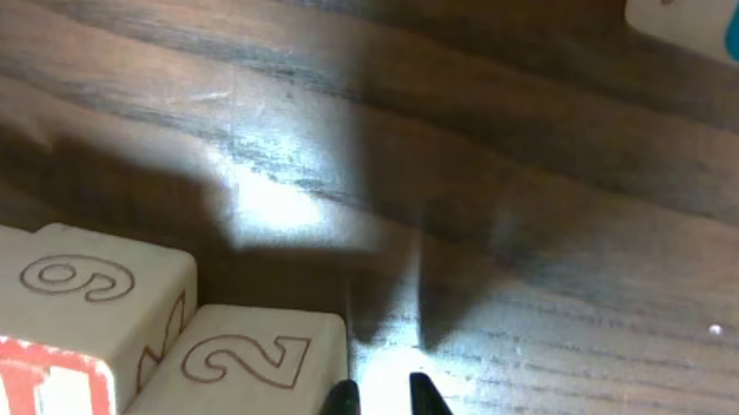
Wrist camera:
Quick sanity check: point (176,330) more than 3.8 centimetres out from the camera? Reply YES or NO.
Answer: YES
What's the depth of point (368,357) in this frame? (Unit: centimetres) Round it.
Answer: 10 centimetres
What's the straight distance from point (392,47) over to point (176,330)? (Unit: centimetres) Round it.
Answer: 6 centimetres
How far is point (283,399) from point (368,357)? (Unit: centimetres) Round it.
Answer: 3 centimetres
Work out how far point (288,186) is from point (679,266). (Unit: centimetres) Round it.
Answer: 7 centimetres
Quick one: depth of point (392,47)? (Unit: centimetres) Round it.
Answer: 8 centimetres
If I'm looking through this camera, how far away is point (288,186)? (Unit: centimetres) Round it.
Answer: 9 centimetres
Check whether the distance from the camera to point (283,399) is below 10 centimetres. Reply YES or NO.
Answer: YES
